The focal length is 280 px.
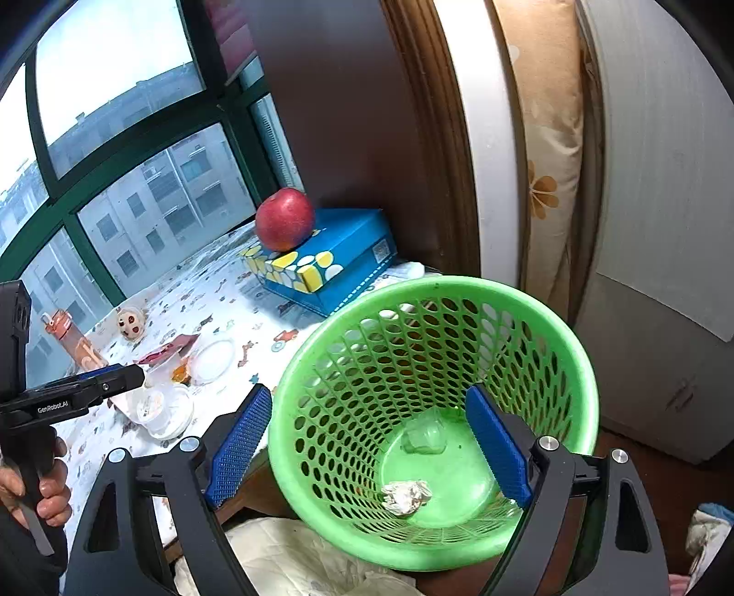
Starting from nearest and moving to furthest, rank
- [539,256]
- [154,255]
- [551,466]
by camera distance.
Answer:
[551,466]
[539,256]
[154,255]

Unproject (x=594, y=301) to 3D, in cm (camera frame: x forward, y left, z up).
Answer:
(42.9, -45.6, 2.2)

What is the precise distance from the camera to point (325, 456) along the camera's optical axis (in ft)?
0.837

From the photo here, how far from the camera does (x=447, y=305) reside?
0.305 meters

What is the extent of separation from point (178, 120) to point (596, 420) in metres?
1.066

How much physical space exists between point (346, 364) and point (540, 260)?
538mm

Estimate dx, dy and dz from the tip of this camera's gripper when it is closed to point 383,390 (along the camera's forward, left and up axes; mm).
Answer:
(238, -22, -67)

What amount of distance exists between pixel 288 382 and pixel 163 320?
0.542 m

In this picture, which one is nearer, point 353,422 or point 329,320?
point 329,320

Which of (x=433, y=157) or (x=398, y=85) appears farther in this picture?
(x=433, y=157)

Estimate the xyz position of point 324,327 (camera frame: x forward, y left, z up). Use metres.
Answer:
(0.286, 0.043, -0.015)

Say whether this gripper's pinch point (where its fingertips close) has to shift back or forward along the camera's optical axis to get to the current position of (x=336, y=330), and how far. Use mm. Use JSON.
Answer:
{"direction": "forward", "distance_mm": 161}

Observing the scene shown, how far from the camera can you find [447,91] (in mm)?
246

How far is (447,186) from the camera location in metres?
0.315

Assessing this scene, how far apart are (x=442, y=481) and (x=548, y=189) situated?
21.98 inches

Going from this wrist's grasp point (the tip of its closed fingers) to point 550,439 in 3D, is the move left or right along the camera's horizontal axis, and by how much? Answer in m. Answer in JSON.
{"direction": "right", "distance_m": 0.056}

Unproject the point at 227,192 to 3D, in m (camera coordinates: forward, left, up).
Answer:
(0.817, 0.470, 0.407)

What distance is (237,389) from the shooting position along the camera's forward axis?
328 mm

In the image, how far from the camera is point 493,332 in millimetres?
288

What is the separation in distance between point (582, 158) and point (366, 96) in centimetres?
49.8

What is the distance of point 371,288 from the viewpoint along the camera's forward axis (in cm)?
40.1

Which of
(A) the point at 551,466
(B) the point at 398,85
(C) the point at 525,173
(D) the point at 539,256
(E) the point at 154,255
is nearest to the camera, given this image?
(A) the point at 551,466

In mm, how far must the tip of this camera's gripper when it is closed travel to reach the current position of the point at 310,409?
154

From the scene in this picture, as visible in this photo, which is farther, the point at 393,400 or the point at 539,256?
the point at 539,256

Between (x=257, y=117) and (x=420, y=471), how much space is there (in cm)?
104.5

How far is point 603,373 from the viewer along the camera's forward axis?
48.6cm

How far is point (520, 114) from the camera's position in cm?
40.0
